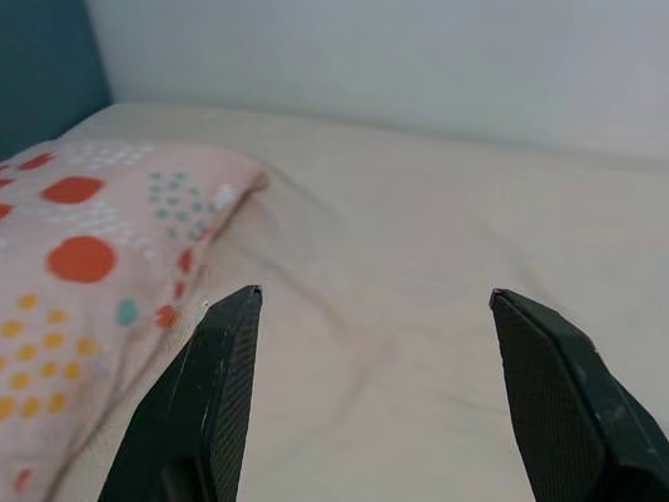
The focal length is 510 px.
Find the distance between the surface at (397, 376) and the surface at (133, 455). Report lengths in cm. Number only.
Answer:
48.0
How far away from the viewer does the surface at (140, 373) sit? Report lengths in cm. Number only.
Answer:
51.6
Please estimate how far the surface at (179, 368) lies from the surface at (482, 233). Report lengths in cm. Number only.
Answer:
66.9
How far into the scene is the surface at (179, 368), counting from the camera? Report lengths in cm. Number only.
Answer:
8.0
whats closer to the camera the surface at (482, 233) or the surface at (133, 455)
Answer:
surface at (133, 455)
